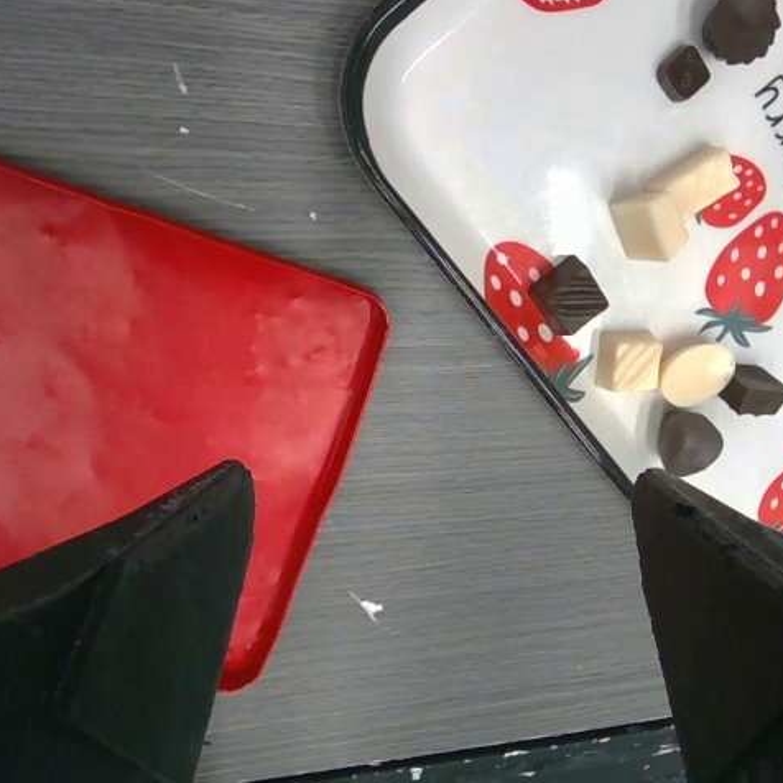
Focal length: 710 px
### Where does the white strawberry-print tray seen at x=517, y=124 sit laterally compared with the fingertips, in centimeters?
Something like 2.9 cm right.

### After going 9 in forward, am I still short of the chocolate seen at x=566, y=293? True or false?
false

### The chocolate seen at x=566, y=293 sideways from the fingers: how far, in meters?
About 0.052 m right.

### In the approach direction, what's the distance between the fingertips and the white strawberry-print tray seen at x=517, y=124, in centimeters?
Around 18.7 cm to go.

